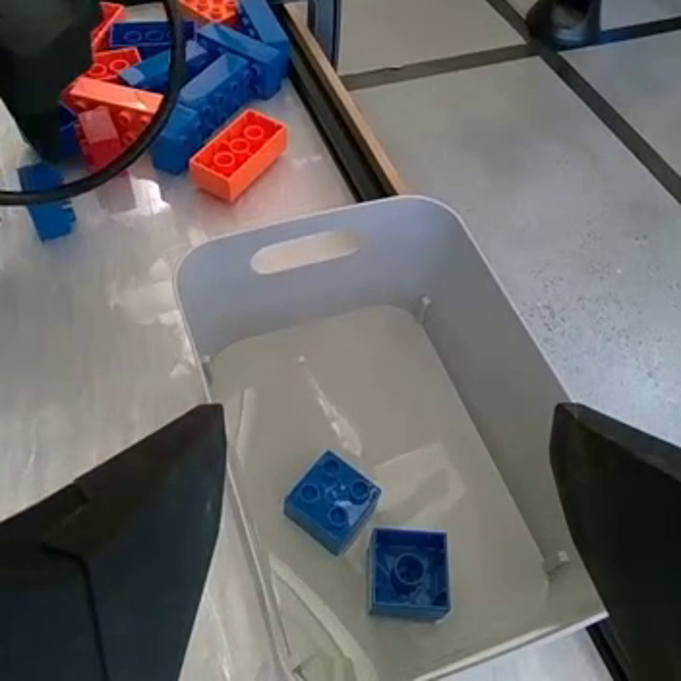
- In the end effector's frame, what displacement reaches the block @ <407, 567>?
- Right by 0.025 m, down by 0.131 m, forward by 0.118 m
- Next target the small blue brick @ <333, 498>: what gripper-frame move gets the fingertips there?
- Left by 0.006 m, down by 0.111 m, forward by 0.140 m
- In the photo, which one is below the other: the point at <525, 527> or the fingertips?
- The point at <525, 527>
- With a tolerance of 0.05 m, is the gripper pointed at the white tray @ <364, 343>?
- No
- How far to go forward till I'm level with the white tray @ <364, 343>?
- 0.227 m
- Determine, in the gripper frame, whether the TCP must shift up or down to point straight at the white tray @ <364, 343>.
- Down
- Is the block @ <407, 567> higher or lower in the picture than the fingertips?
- Lower
